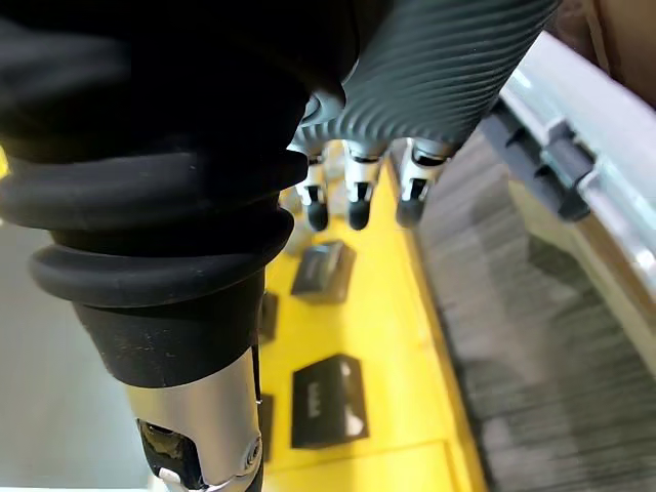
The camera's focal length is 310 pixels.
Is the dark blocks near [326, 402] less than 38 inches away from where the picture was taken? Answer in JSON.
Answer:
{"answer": true}
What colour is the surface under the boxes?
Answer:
The surface under the boxes is yellow.
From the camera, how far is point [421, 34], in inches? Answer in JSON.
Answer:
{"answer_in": 2.4}
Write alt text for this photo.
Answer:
A black and silver robotic hand reaches over a yellow surface with dark boxes on it.
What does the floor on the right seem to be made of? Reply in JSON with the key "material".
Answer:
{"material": "wood or wood-look planks"}
